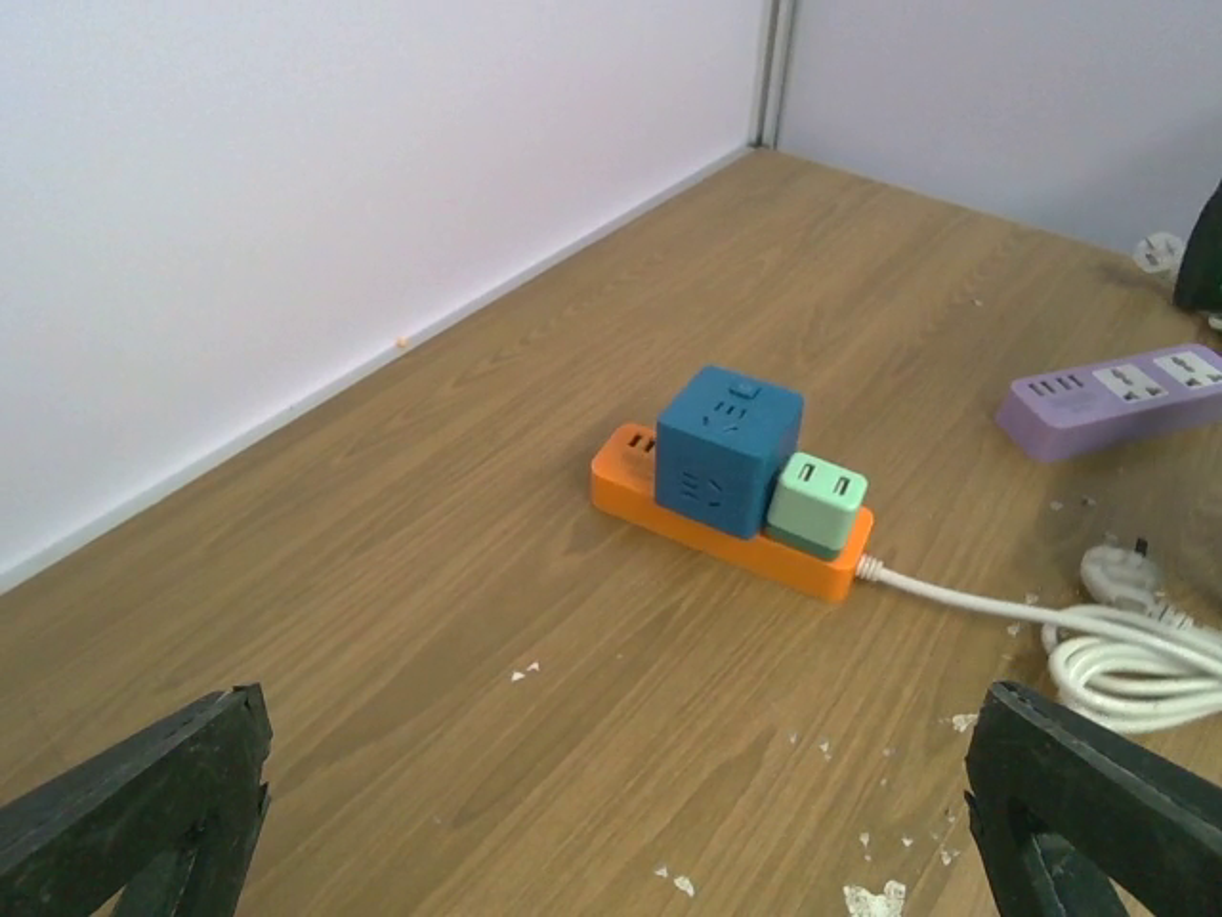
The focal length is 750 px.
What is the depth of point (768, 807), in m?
0.330
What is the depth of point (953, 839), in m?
0.319
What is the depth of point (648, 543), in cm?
43.7
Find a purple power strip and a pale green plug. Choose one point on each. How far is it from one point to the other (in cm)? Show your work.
Purple power strip: pixel (1117, 398), depth ≈ 47.5 cm
Pale green plug: pixel (818, 505), depth ≈ 37.4 cm
Difference in the image plane ≈ 23.0 cm
Depth difference = 47.5 - 37.4 = 10.1 cm
Total distance = √(difference in the image plane² + depth difference²) = √(23.0² + 10.1²) = 25.1 cm
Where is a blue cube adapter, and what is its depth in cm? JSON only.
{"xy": [728, 447], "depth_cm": 36.7}
